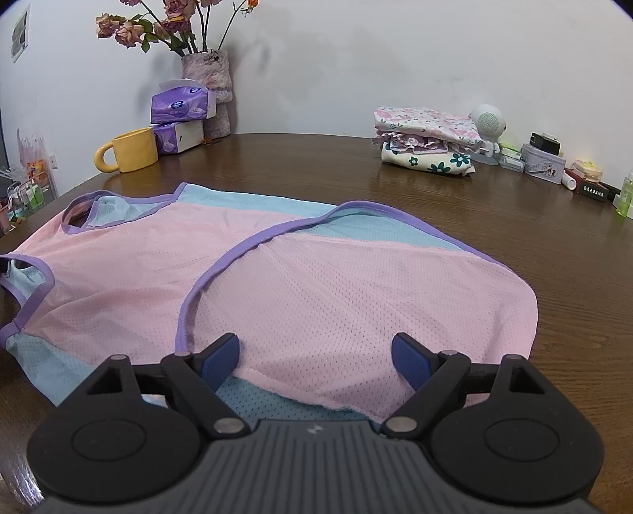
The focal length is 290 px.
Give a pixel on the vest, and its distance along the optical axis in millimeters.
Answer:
(316, 285), 209 millimeters

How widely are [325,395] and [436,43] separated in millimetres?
721

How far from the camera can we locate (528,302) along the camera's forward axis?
0.18m

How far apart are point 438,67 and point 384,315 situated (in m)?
0.64

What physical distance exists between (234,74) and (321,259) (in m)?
0.71

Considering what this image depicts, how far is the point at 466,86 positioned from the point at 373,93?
8.87 inches

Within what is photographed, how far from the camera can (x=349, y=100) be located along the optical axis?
0.63 meters

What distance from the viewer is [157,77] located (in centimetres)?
71.2

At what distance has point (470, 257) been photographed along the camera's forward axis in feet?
0.77

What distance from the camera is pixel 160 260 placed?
0.765 feet

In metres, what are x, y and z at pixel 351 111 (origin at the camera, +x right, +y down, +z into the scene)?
(0.083, -0.379, 0.644)

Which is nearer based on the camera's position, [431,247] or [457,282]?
[457,282]

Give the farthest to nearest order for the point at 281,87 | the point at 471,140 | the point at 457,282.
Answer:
1. the point at 281,87
2. the point at 471,140
3. the point at 457,282

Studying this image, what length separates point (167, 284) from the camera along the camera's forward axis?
0.680 ft

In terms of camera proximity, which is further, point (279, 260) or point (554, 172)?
point (554, 172)

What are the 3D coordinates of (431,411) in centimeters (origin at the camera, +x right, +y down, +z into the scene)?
(2.7, 3.4, 6.0)

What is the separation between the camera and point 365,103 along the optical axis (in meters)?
0.62

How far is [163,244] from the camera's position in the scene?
0.25 m
